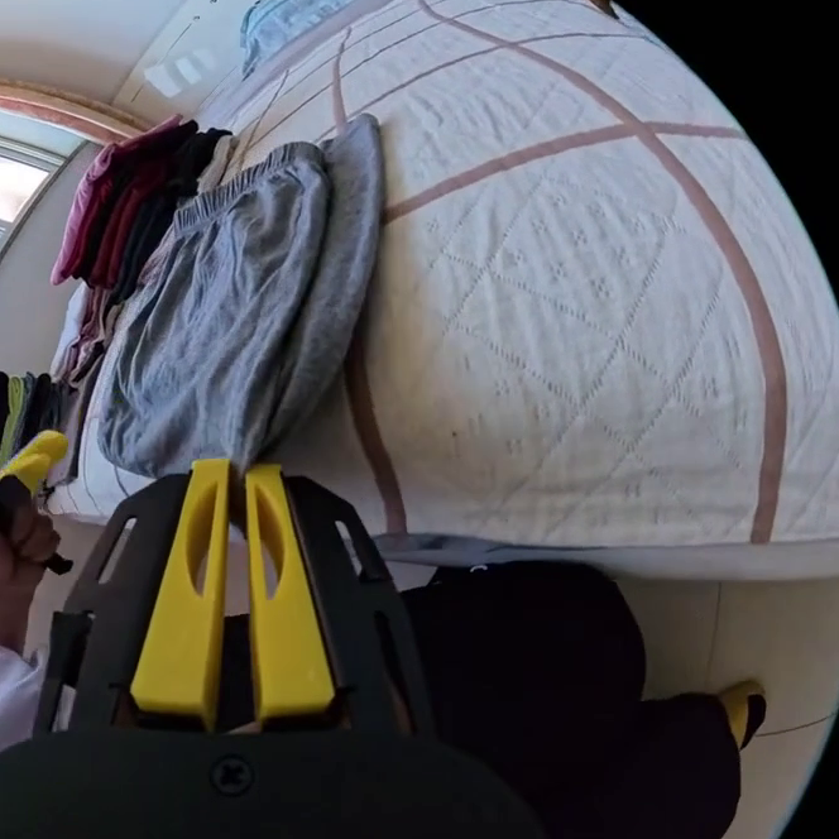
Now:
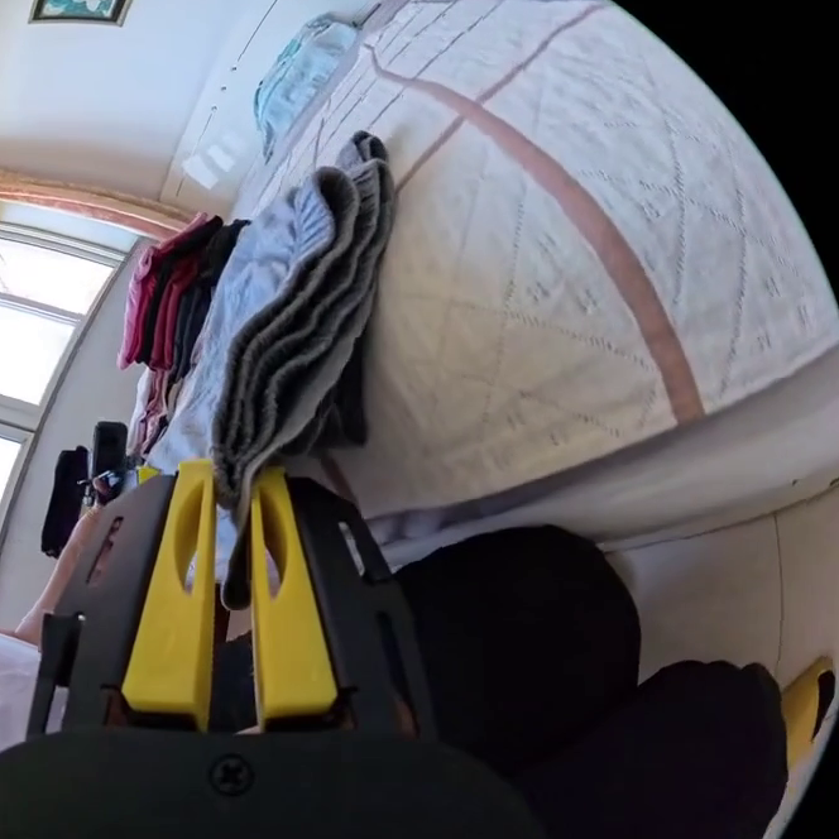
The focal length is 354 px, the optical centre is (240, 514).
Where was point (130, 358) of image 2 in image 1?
[67, 272]
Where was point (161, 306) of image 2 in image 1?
[113, 214]
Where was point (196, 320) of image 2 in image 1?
[153, 234]
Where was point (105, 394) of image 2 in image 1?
[29, 310]
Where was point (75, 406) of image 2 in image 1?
out of view
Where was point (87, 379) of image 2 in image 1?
[10, 294]
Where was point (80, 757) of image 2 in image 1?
on the gripper
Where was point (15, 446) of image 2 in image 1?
out of view
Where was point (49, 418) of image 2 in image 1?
out of view
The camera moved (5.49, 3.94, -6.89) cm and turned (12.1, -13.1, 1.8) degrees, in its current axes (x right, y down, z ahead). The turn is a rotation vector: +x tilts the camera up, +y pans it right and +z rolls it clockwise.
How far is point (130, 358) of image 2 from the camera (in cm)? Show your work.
Same point in image 1: (67, 272)
Lens distortion: too large to triangulate
Depth: about 78.4 cm
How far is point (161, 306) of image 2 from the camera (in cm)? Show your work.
Same point in image 1: (113, 214)
Lens distortion: too large to triangulate
Depth: about 63.8 cm
